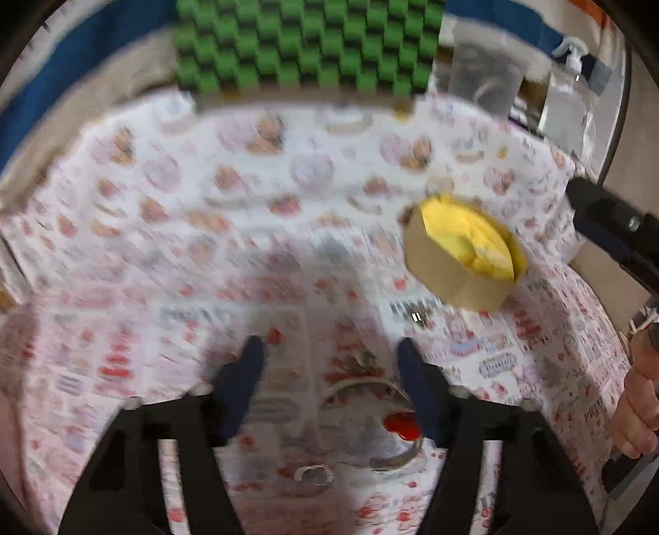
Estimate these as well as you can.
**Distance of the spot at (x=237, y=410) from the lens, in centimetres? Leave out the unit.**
7.4

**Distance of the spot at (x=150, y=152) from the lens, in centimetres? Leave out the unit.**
15.2

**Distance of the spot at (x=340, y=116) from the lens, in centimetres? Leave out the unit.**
16.6

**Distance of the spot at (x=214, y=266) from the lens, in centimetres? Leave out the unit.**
20.0

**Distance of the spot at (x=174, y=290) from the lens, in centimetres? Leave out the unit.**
17.8

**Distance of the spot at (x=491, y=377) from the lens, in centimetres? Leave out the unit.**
14.8

